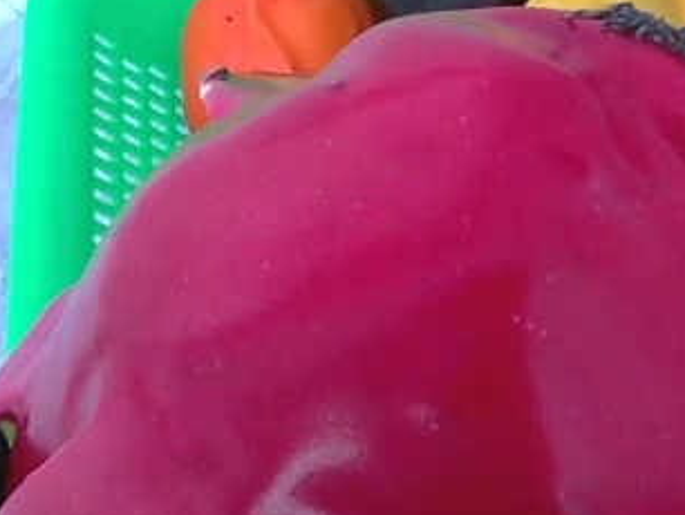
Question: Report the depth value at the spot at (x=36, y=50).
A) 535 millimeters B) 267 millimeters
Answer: B

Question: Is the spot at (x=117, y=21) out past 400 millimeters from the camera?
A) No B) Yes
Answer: A

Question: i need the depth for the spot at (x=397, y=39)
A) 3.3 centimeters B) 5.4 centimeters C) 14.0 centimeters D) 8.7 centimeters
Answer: D

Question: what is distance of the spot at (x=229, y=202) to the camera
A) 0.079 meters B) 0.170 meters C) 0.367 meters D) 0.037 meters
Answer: A

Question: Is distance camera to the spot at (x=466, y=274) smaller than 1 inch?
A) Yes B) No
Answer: B

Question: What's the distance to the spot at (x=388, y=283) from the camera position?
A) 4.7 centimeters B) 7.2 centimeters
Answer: B

